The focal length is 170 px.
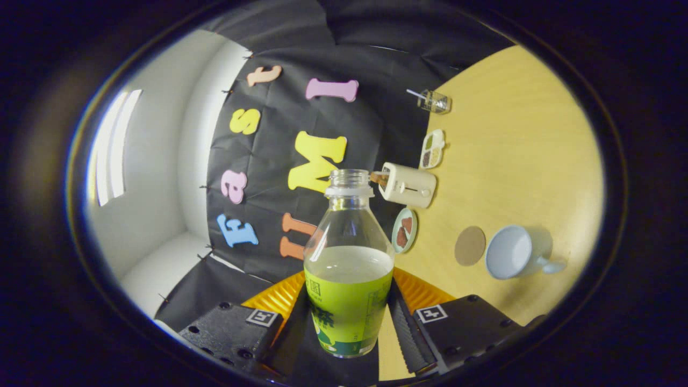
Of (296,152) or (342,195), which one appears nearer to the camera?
(342,195)

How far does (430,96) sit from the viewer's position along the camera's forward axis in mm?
479

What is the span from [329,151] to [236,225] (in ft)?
2.978

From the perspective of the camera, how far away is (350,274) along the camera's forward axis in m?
0.093

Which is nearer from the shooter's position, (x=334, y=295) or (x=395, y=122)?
(x=334, y=295)

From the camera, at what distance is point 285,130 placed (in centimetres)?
86.6

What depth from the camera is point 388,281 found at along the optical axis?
105 mm

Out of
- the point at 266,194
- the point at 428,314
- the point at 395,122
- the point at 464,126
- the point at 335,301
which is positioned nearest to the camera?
the point at 428,314

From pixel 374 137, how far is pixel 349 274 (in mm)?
827

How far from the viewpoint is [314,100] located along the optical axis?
79.6cm

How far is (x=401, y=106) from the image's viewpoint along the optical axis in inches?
29.36

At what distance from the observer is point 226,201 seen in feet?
3.366

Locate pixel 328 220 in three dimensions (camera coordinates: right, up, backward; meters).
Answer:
(-0.013, -0.017, -0.109)

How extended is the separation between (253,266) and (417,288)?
133.9 cm

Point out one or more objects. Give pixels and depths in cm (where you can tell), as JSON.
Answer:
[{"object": "clear plastic bottle", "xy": [348, 263]}, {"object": "round brown coaster", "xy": [470, 245], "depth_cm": 31.7}, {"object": "white cup", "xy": [517, 251]}, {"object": "wooden table", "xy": [516, 150]}]

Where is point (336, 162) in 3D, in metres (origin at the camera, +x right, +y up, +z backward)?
(-0.063, 0.202, -0.875)

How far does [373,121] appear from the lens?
788 mm

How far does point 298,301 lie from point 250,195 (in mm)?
1085
